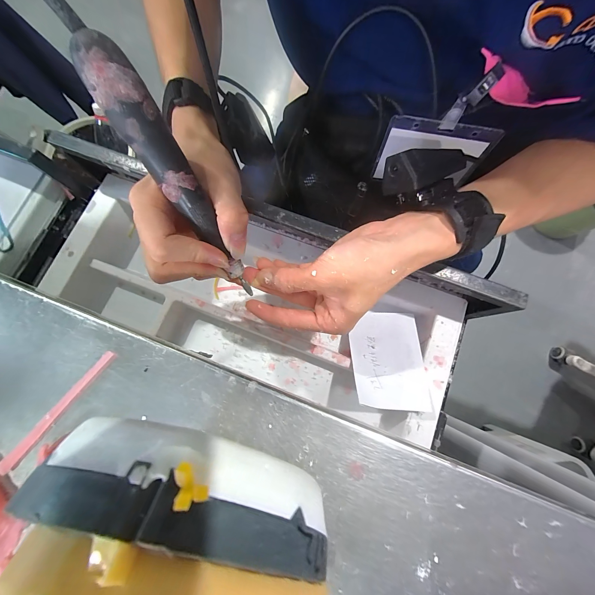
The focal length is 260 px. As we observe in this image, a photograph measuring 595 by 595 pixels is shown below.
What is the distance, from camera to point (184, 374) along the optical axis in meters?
0.131

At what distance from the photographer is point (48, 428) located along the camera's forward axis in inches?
4.84

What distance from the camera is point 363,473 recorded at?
12.0cm

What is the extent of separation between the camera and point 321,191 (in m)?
0.337

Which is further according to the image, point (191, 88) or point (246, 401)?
point (191, 88)

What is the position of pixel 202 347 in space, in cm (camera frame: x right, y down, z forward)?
(-11.1, 5.8, 30.1)

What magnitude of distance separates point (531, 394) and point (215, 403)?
4.094ft

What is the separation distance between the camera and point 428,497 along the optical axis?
11.7 cm

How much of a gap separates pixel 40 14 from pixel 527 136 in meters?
1.196

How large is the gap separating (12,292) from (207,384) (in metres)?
0.121

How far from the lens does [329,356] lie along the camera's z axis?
10.69 inches

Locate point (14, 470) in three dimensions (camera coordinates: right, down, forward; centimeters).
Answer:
(-13.2, 8.1, 11.9)

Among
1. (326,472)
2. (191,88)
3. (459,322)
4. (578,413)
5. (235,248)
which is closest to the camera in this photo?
(326,472)

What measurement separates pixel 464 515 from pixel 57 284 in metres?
0.403

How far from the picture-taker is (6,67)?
2.252ft

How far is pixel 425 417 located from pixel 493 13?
0.313 metres

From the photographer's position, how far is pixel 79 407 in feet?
0.412

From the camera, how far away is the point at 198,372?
0.131m

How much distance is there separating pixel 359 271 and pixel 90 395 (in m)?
0.170

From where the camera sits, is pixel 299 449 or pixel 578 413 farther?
pixel 578 413

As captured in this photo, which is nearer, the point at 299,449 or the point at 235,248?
the point at 299,449

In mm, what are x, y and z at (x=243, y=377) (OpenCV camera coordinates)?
(-28, 41, 132)

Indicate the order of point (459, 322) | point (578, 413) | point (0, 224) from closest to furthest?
point (459, 322) < point (0, 224) < point (578, 413)
